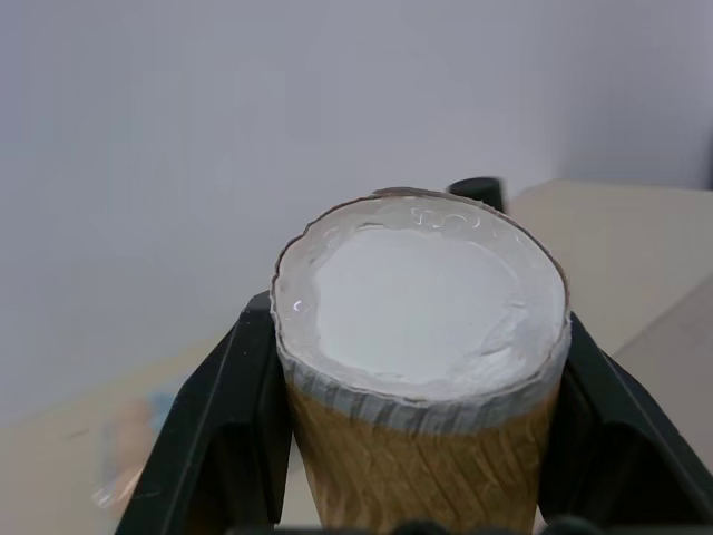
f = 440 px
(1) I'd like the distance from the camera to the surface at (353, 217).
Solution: Looks like 8.6 cm.
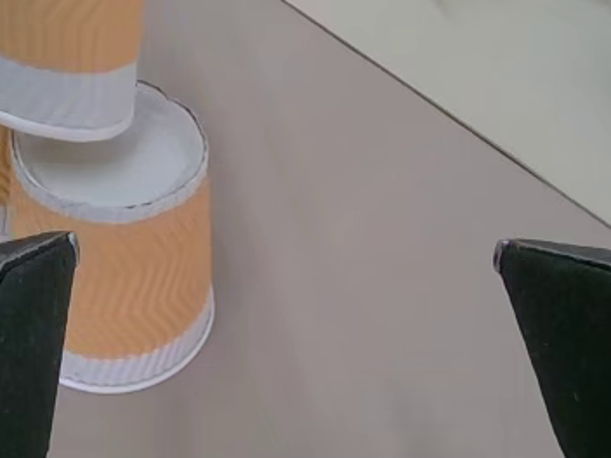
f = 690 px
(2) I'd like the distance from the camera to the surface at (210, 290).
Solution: Looks like 23.9 cm.
